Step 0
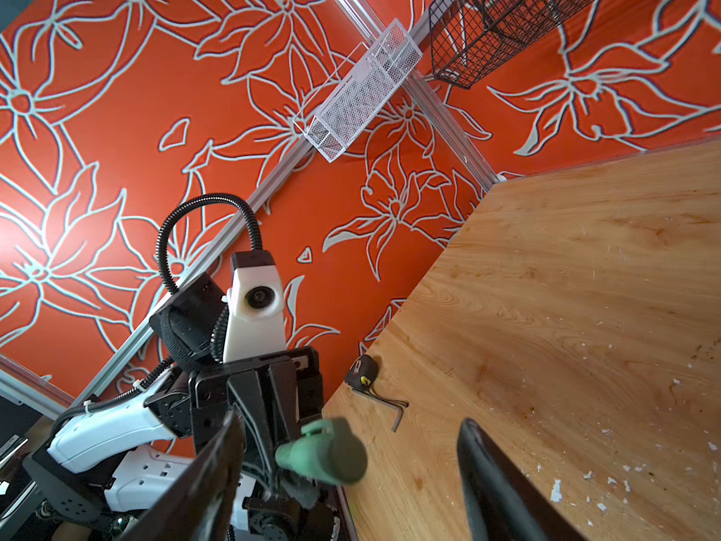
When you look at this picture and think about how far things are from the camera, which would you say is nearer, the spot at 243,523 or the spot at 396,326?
The spot at 243,523.

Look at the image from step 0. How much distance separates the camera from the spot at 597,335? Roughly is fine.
Approx. 378 mm.

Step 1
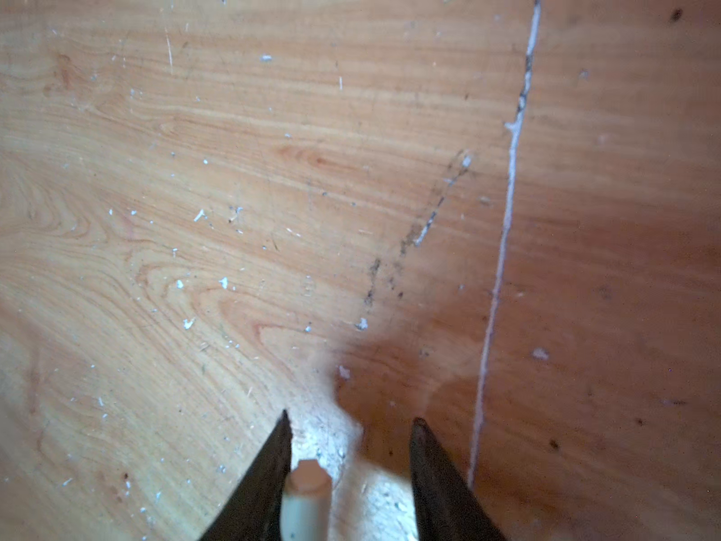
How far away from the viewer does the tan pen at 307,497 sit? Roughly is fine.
Approx. 74 mm.

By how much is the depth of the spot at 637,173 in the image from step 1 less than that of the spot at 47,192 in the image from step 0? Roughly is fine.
488 mm.

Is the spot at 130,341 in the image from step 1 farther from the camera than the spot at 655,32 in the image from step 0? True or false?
False.

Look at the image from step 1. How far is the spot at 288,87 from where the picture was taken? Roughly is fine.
Approx. 122 mm.

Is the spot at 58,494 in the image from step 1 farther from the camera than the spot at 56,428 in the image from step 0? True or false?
False.

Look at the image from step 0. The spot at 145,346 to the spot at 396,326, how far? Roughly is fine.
Approx. 563 mm.

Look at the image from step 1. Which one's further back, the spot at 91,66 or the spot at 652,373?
The spot at 91,66.

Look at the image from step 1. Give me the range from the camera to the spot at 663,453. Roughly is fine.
Approx. 81 mm.

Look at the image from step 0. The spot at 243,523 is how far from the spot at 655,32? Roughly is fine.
Approx. 818 mm.

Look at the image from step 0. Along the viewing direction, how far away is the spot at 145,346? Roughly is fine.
Approx. 651 mm.

